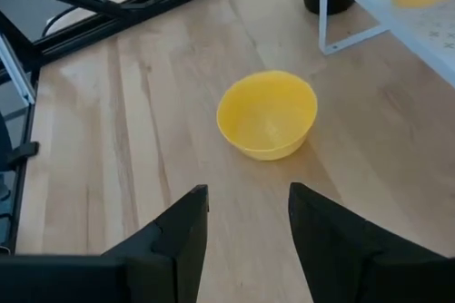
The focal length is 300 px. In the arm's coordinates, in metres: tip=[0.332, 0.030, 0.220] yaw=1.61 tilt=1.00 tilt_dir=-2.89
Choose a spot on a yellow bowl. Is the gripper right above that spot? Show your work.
Yellow bowl: pixel (267, 107)
Where the gripper would land: (301, 288)
Error right in the image ≈ -0.009 m
Error up in the image ≈ 0.223 m
Image right, in the arm's axes = (cos(yaw), sin(yaw)) = (cos(1.61), sin(1.61)) = (-0.039, 0.999)
Image up, in the arm's axes = (-sin(yaw), cos(yaw)) = (-0.999, -0.039)
Move = error right * image right + error up * image up = -0.009 * (-0.039, 0.999) + 0.223 * (-0.999, -0.039) = (-0.222, -0.018) m
Goal = tip + move = (0.332, 0.030) + (-0.222, -0.018) = (0.110, 0.012) m
Length of the move = sqrt((-0.222)^2 + (-0.018)^2) = 0.223 m
Lined up (within 0.02 m)? 0.223 >= 0.02, so no
